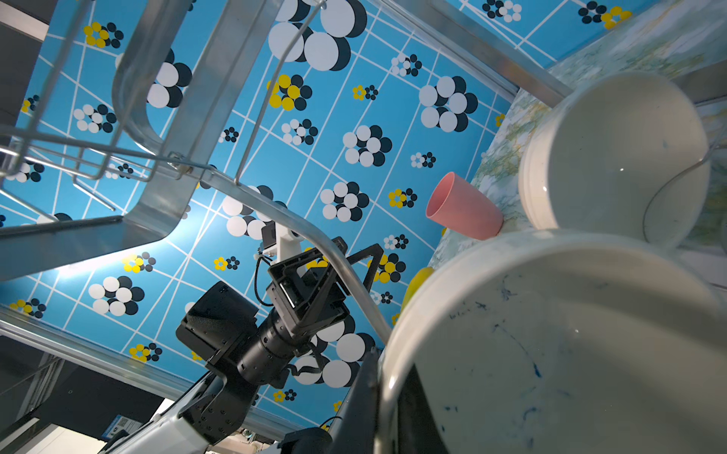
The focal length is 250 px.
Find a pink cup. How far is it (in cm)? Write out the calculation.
Pixel: (460, 209)
Opposite edges: (434, 191), (501, 228)
Size in pixels = sqrt((501 - 434)^2 + (228 - 191)^2) = 77 px
Physical size: about 12.1 cm
Depth = focal length * physical size / size in pixels = 250 * 12.1 / 77 = 39.3 cm
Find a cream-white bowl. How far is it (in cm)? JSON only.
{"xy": [622, 134], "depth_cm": 17.3}
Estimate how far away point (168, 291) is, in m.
0.651
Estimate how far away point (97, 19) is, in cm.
54.5
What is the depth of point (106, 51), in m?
0.555
